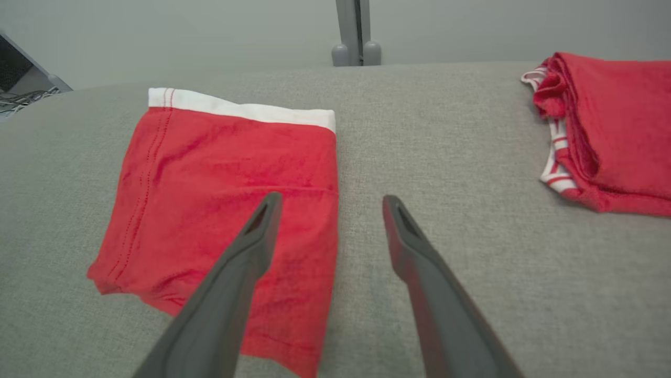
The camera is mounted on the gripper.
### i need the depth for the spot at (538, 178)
186mm

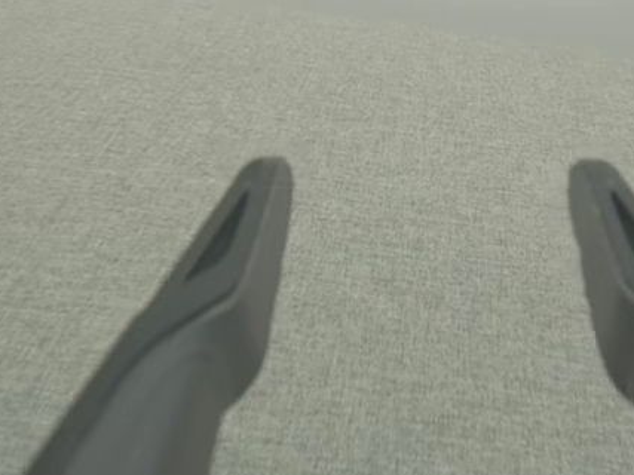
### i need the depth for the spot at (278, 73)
342mm

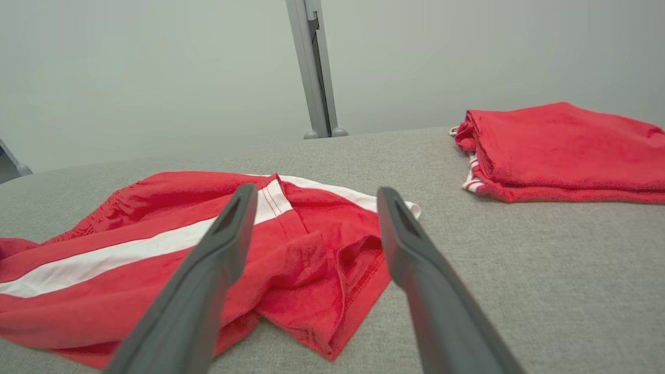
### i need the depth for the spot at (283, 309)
198mm

